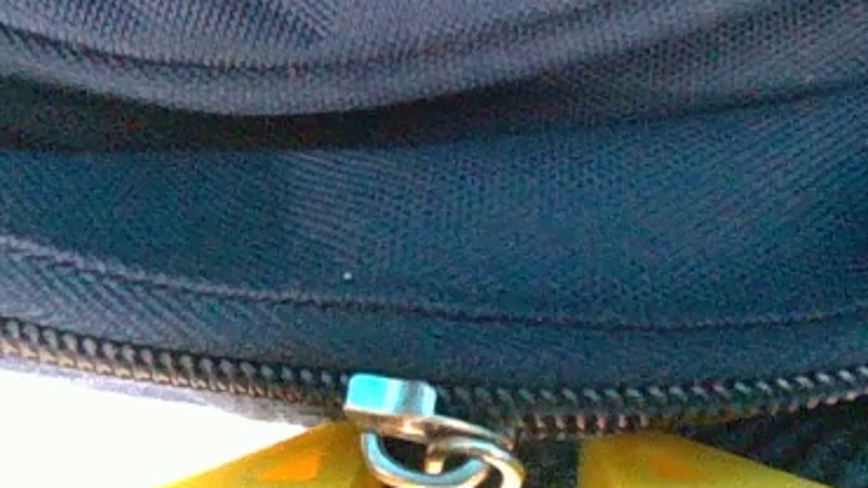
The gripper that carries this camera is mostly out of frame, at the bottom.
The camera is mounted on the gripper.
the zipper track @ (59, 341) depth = 73mm.
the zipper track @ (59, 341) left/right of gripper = Left.
